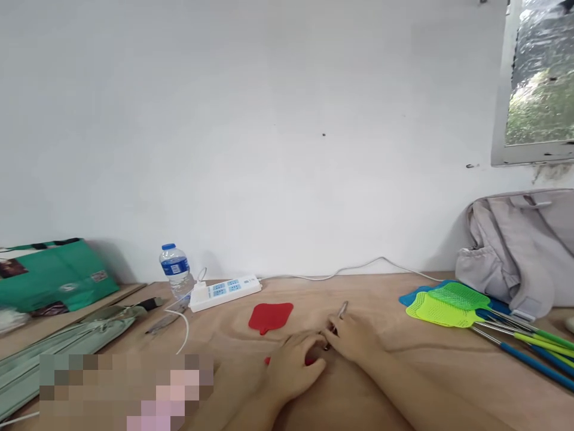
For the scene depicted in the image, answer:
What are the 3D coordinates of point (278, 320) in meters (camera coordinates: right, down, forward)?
(-0.017, 0.338, 0.467)

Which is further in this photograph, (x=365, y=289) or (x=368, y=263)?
(x=368, y=263)

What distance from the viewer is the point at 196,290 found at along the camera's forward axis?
58.5 cm

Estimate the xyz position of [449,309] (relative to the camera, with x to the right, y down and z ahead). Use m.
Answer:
(0.373, 0.284, 0.388)

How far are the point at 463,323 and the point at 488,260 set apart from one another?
0.700ft

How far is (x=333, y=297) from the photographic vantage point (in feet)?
1.736

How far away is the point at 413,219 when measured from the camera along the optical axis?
1.853 ft

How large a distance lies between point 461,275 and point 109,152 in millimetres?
1275

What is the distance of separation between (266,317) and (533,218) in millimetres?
780

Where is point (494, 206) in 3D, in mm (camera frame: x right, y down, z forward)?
(584, -34, 465)

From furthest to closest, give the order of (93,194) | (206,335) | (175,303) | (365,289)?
(93,194) > (175,303) > (365,289) > (206,335)

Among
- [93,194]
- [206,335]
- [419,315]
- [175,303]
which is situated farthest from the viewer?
[93,194]

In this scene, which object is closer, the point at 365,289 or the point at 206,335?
the point at 206,335

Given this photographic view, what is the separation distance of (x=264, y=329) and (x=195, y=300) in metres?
0.251

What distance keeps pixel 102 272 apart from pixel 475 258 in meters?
1.191

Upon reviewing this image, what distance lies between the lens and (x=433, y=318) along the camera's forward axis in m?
0.380

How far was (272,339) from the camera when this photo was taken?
0.409 m

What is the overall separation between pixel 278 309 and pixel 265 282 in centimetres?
16.3

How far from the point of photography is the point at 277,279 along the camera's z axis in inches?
26.17

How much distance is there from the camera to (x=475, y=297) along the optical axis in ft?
1.309

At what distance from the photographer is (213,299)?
23.08 inches

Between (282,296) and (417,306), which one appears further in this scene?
(282,296)

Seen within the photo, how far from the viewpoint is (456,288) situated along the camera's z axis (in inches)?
17.50
